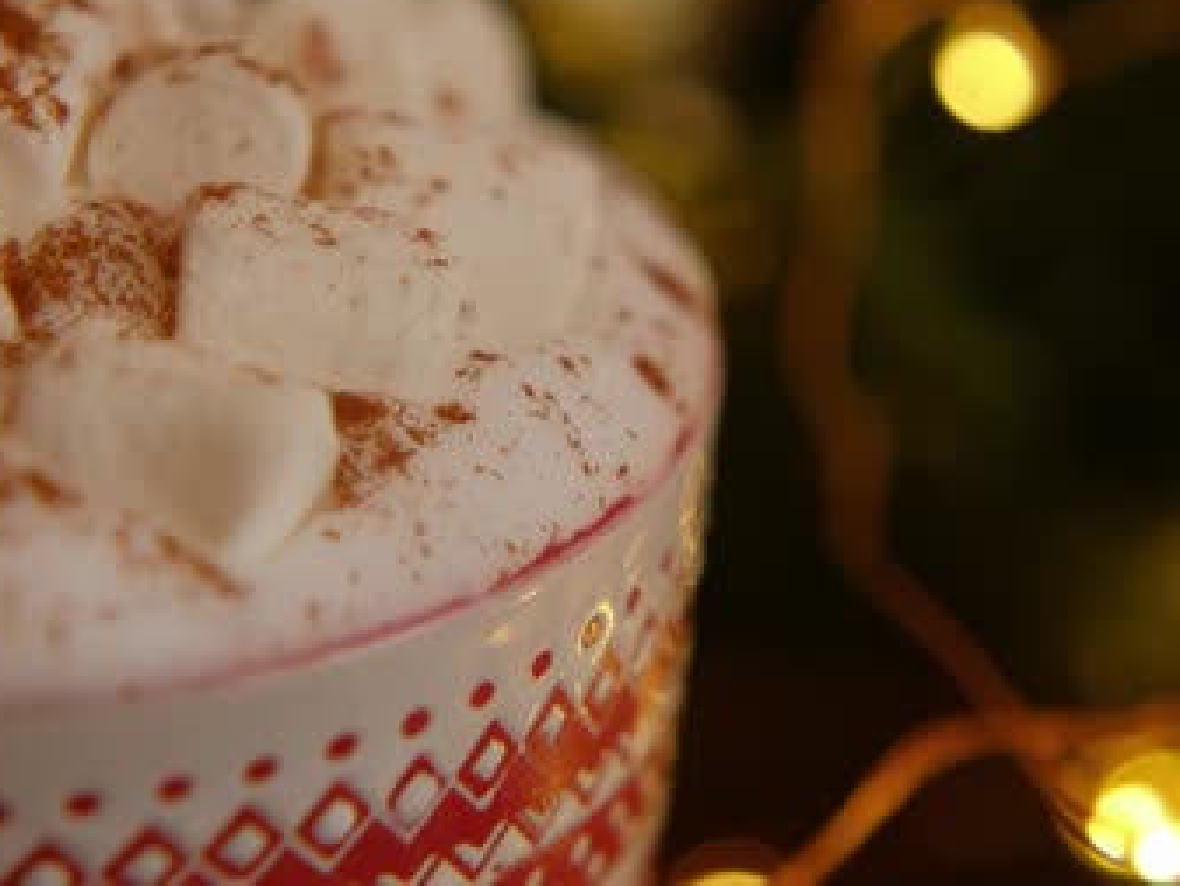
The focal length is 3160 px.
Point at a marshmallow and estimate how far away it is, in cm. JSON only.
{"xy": [180, 439], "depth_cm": 13.9}
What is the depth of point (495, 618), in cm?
14.3
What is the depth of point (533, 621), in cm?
14.6
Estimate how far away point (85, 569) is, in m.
0.136
